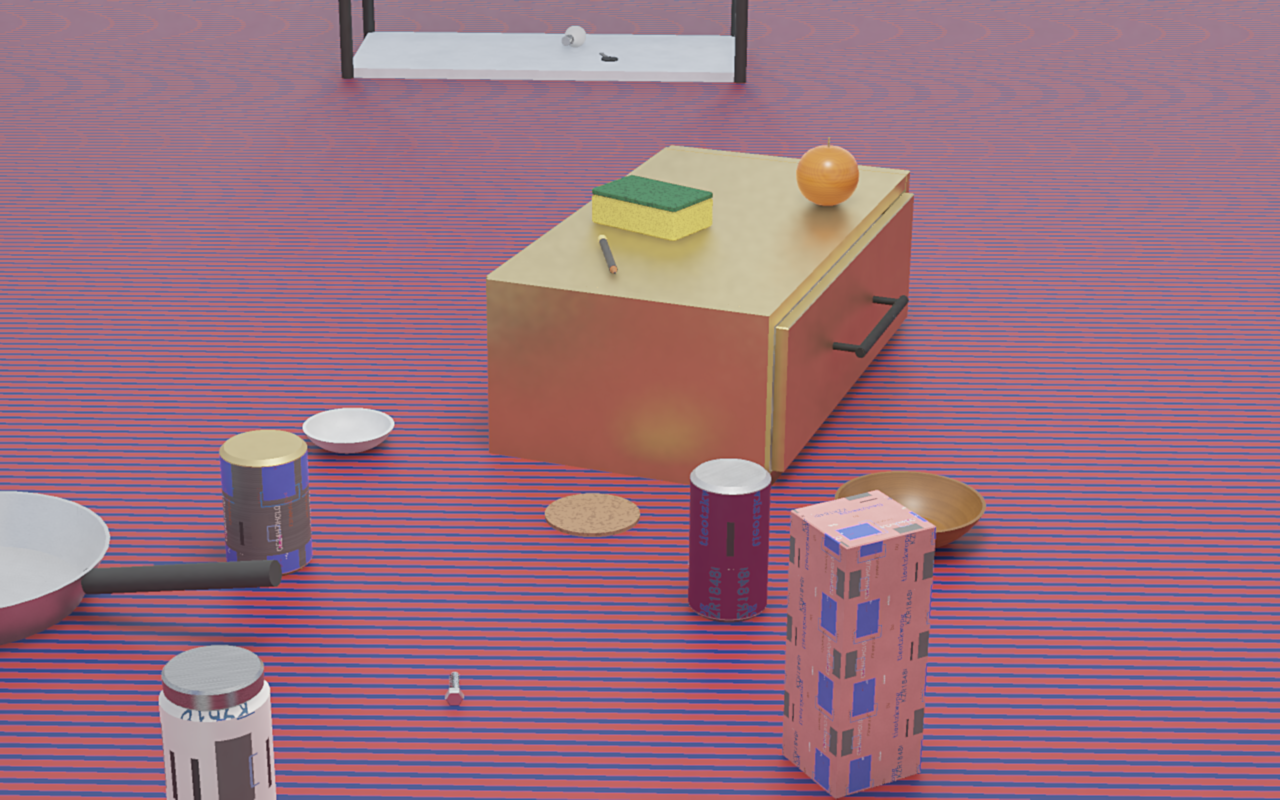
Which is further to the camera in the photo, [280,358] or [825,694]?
[280,358]

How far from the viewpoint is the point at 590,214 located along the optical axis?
2.301 metres

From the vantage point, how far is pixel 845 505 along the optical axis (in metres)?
1.584

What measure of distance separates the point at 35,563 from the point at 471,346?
25.55 inches

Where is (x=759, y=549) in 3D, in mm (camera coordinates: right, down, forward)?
(98, 122, 1827)

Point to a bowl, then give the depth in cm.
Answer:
[348,429], 221.0 cm

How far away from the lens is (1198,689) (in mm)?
1746

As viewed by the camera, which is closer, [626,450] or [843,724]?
[843,724]

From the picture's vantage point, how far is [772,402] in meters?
2.072

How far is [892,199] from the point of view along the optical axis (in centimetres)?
240.2

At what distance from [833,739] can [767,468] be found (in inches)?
20.83

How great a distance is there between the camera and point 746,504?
1804 mm

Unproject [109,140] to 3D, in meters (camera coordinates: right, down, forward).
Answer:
(-0.765, -0.374, 3.225)

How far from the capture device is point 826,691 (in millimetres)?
1577

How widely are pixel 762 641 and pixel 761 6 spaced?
2493 millimetres

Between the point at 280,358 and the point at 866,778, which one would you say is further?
the point at 280,358

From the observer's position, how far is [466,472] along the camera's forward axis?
212.7cm

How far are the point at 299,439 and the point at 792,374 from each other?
464 millimetres

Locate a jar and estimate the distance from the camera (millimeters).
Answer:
(217, 726), 1445 millimeters
